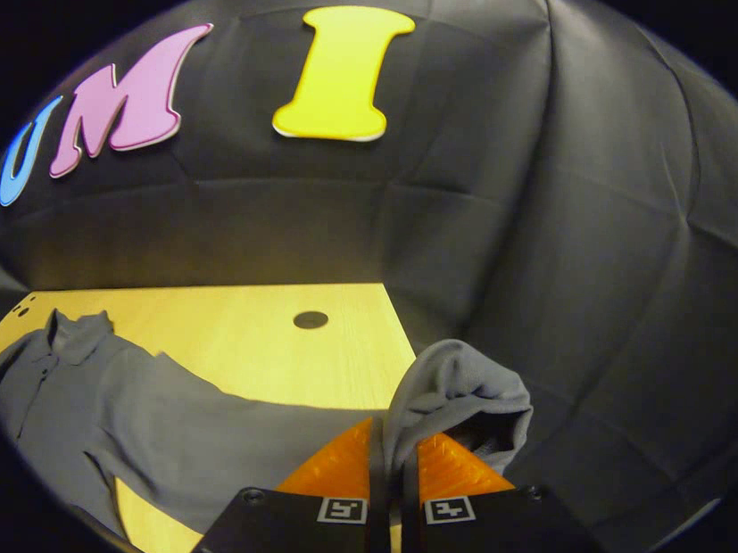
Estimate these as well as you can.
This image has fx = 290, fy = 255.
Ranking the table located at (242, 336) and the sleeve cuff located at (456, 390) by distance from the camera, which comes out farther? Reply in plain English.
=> That would be the table.
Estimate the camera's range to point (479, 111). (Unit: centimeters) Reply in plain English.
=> Around 36.6 cm.
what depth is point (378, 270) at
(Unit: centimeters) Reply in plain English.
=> I'd estimate 52.0 cm.
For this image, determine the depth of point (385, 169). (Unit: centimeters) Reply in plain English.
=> The camera is 41.5 cm from point (385, 169).
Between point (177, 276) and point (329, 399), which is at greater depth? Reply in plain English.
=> Point (177, 276), I'd say.
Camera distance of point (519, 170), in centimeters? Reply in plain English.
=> I'd estimate 40.8 cm.
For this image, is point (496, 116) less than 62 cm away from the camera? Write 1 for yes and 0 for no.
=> 1
